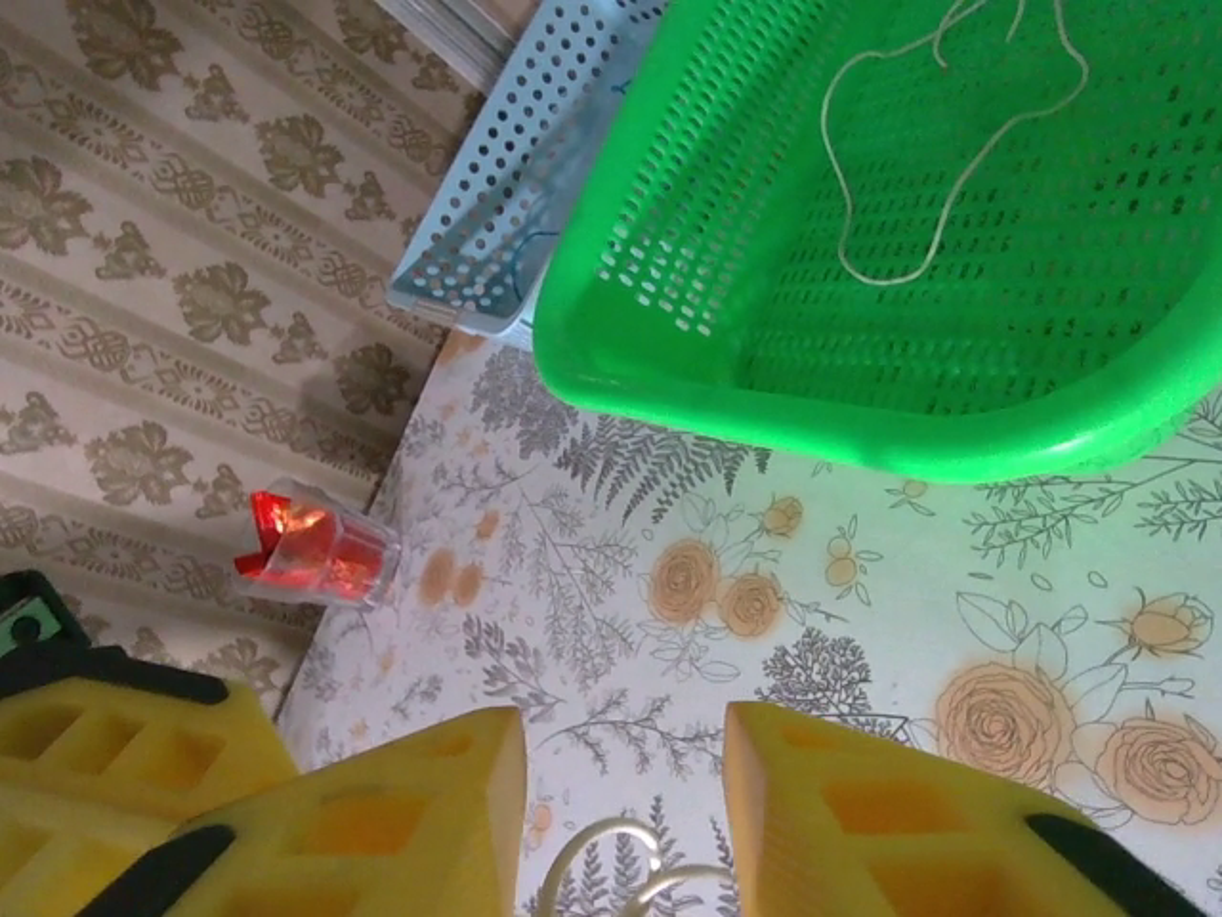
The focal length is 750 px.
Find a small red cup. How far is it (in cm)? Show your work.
Location: (316, 545)
Edge pixels: (256, 534), (393, 570)
Apparent span = √((393 − 256)² + (570 − 534)²) = 142 px
Physical span ≈ 9.5 cm
Depth = focal length × physical span ÷ apparent span = 750 × 9.5 ÷ 142 = 50.2 cm
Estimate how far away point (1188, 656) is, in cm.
20.2
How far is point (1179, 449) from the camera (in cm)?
22.3
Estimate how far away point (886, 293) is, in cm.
32.0
